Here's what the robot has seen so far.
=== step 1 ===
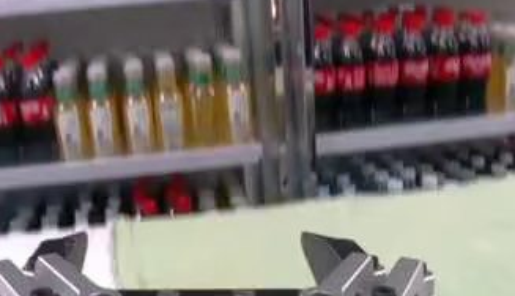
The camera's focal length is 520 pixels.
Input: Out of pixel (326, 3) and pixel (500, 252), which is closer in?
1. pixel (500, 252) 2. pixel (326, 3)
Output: 1
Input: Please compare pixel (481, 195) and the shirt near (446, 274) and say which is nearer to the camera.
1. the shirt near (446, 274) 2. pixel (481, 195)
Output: 1
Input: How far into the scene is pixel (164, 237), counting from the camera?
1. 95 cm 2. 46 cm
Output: 2
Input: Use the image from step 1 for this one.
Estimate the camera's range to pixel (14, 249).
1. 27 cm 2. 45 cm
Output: 2
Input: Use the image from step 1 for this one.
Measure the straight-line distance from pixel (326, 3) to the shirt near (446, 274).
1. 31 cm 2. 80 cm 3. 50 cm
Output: 2
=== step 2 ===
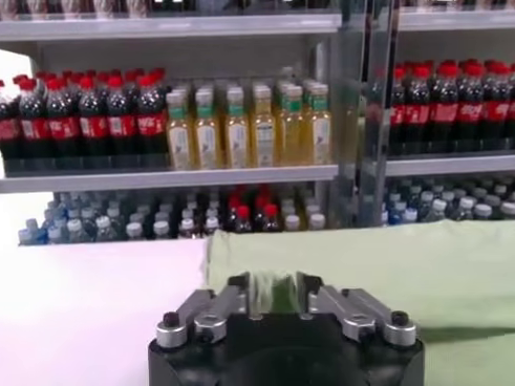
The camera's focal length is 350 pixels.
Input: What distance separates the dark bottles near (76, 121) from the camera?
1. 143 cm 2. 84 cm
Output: 2
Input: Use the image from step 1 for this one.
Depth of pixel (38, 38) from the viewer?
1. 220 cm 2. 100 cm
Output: 2
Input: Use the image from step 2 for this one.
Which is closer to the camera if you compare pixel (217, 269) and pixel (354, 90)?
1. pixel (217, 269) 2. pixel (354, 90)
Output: 1
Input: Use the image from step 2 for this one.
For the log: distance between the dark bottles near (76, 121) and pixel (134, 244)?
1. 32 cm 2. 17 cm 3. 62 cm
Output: 3
